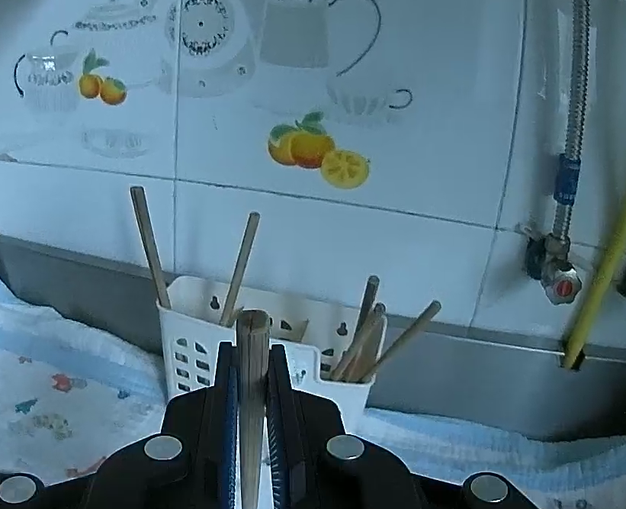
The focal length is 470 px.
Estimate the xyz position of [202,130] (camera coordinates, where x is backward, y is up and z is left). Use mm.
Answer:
(-448, 124, 109)

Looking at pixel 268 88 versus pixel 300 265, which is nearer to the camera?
pixel 268 88

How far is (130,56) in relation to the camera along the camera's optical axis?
1.413ft

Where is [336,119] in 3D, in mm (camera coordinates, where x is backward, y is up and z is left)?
(-423, 124, -24)

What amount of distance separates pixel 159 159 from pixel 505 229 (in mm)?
358

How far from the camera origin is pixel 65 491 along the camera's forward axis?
6.9cm

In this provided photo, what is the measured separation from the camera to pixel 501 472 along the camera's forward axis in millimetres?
420

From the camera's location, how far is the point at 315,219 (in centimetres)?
46.2

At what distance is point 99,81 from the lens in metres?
0.445

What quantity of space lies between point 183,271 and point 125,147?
0.152 metres

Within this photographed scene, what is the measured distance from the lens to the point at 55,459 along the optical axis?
1.183 ft

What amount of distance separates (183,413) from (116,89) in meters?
0.448

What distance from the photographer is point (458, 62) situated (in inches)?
15.14

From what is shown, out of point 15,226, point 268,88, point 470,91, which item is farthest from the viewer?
point 15,226

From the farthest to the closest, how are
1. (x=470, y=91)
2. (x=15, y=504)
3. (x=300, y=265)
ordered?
1. (x=300, y=265)
2. (x=470, y=91)
3. (x=15, y=504)

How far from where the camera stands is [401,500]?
0.070m

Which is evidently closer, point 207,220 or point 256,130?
point 256,130

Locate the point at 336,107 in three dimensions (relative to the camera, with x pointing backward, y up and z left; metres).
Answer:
(-0.419, 0.134, -0.024)

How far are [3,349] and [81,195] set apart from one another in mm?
225

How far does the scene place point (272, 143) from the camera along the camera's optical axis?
0.441m

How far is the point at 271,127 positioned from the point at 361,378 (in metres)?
0.244

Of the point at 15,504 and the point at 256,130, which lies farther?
the point at 256,130

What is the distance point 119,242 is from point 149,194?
0.248 ft
